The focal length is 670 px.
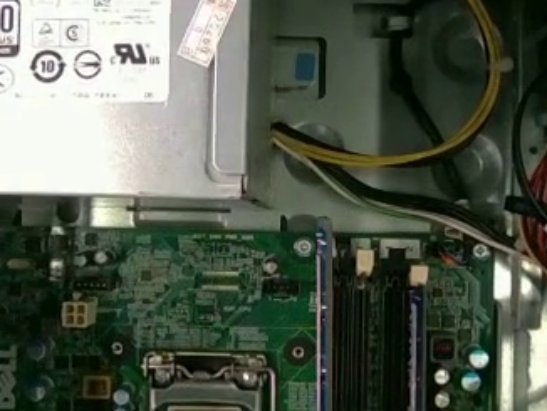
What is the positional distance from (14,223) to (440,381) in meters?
0.188

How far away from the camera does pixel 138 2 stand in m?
0.136

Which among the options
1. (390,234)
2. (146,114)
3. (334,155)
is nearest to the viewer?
(146,114)

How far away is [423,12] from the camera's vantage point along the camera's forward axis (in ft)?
0.934

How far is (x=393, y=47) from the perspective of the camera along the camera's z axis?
0.284 metres

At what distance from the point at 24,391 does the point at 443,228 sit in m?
0.186

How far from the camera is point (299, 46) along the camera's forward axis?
0.945 feet

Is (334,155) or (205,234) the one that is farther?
(205,234)

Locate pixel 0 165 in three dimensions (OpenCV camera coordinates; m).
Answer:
(-0.055, -0.008, 0.136)

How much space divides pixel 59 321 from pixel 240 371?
0.078m

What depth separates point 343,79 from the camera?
0.936ft

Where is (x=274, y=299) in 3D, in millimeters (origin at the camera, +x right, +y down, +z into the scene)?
(0, 38, 274)

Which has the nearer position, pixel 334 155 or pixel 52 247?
pixel 334 155

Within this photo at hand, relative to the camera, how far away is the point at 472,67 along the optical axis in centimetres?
28.3

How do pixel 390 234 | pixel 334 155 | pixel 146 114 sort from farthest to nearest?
pixel 390 234, pixel 334 155, pixel 146 114

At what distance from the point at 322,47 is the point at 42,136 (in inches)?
6.84

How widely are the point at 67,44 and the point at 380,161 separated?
142mm

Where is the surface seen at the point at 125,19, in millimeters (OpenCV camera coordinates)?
(-30, -38, 136)

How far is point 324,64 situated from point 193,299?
0.114 m

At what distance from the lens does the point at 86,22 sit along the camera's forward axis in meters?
0.136

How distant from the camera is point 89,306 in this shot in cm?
27.2

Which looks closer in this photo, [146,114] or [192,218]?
[146,114]

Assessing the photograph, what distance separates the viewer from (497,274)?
0.908 feet
